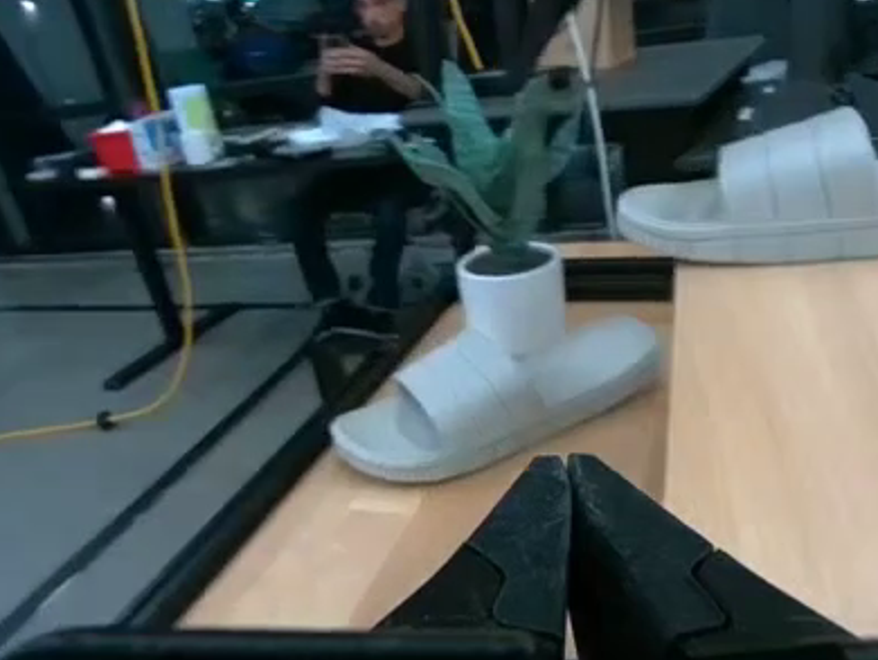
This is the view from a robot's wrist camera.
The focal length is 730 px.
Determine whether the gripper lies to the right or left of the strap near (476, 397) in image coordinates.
Right
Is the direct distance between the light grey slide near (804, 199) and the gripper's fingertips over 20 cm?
Yes
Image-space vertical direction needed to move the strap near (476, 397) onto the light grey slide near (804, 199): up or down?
Up
